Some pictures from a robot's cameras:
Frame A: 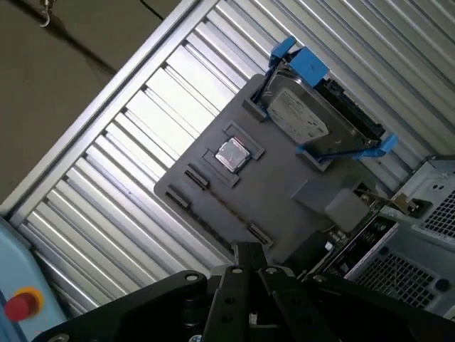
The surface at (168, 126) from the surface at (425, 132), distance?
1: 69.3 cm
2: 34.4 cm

2: 34.4 cm

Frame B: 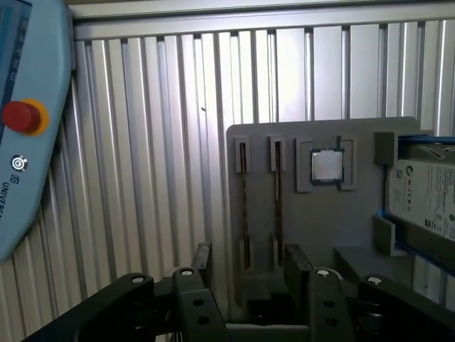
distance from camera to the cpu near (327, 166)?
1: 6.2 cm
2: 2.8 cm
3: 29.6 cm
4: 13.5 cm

3: 29.6 cm

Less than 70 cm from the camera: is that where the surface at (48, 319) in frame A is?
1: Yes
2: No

1: Yes

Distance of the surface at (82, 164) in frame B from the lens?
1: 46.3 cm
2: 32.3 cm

2: 32.3 cm

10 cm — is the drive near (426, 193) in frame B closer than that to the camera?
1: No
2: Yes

1: No

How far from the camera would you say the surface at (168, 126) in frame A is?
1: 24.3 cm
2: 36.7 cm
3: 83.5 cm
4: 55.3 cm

2: 36.7 cm

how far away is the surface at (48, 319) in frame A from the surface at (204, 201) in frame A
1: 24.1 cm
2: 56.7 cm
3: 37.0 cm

1: 24.1 cm

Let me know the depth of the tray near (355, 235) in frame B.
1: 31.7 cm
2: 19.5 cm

1: 31.7 cm

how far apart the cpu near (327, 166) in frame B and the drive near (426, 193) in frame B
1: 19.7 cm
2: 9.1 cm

2: 9.1 cm

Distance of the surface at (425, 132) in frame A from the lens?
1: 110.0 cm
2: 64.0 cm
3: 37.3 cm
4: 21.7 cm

3: 37.3 cm

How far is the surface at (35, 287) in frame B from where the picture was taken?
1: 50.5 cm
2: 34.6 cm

2: 34.6 cm

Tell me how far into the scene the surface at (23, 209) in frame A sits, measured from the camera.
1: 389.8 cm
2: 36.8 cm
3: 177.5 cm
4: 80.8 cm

2: 36.8 cm

